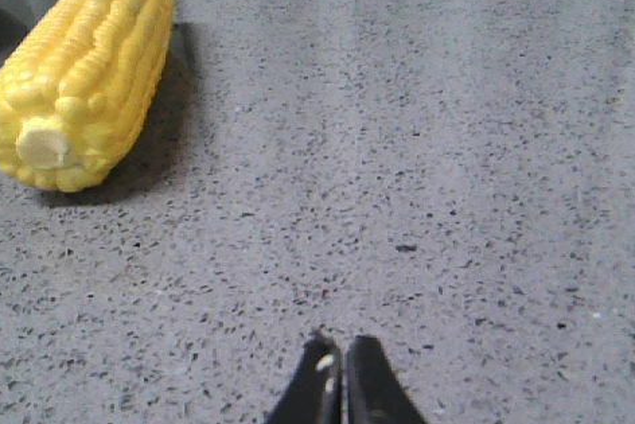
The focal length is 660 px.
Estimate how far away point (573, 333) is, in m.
0.171
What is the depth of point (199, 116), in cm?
27.4
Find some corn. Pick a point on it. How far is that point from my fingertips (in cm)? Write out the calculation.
Where the fingertips would meet: pixel (342, 384), depth ≈ 11.7 cm
Corn: pixel (80, 73), depth ≈ 21.0 cm
Ahead = object depth − fingertip depth = 21.0 − 11.7 = 9.3 cm
Right of the fingertips ≈ -8.3 cm
Down from the fingertips ≈ -7.4 cm
Total distance = √(ahead² + right² + down²) = √(9.3² + (-8.3)² + (-7.4)²) = 14.5 cm
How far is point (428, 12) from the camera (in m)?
0.346
